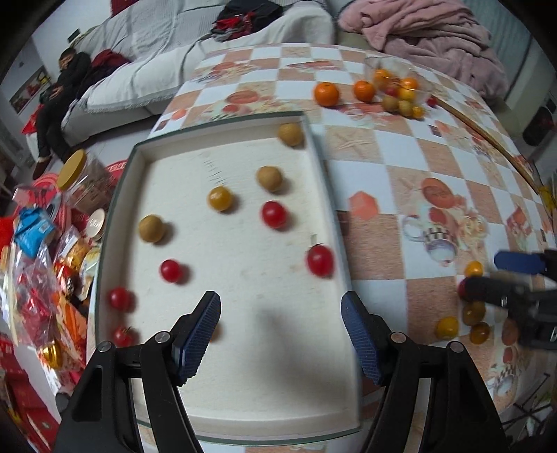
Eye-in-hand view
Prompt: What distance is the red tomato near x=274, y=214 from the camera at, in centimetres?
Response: Estimated at 16.9 centimetres.

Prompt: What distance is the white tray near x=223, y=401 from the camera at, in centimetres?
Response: Estimated at 13.0 centimetres.

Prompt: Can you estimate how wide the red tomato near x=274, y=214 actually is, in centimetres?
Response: Looks like 2.3 centimetres.

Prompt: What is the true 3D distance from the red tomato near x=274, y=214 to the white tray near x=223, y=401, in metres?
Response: They're about 0.158 metres apart.

